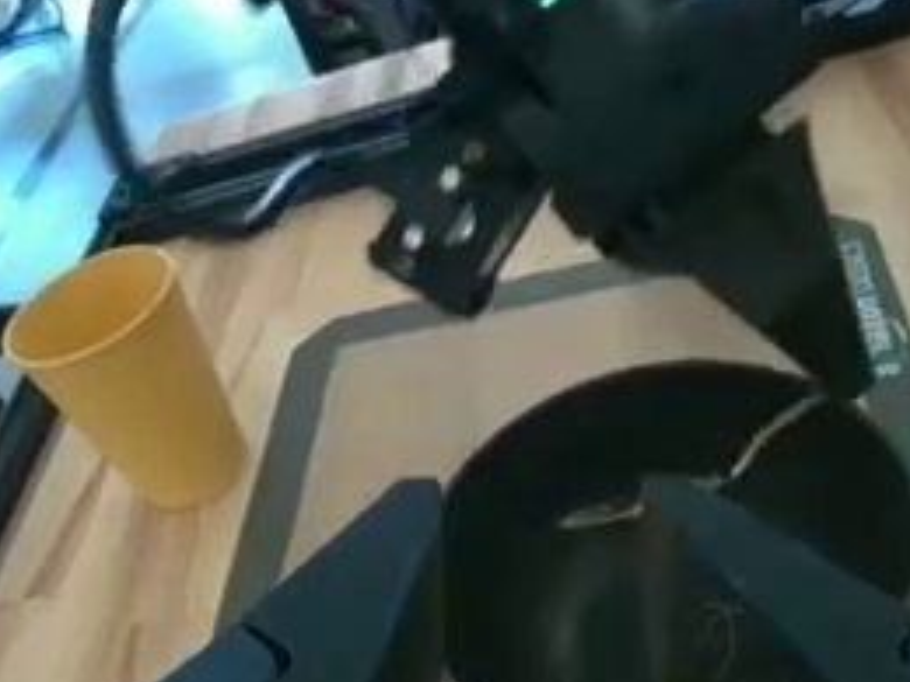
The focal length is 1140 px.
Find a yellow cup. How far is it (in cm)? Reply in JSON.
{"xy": [106, 344], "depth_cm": 47.4}
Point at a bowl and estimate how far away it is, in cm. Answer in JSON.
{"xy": [551, 676], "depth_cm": 38.5}
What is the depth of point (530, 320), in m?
0.565
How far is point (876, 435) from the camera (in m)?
0.336
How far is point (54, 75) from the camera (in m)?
3.840
